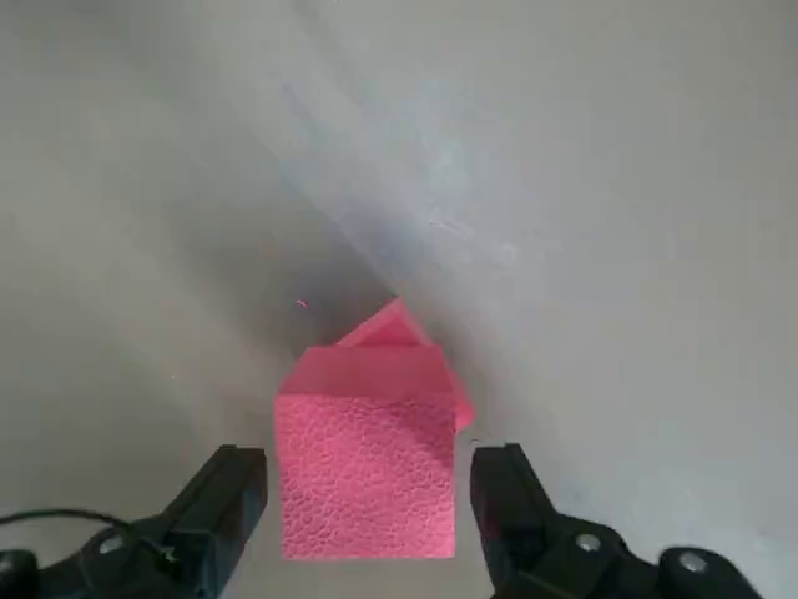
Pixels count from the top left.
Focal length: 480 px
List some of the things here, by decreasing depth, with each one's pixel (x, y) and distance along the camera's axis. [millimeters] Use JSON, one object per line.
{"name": "pink foam block", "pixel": [393, 325], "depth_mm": 225}
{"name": "pink foam block", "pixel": [362, 477], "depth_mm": 155}

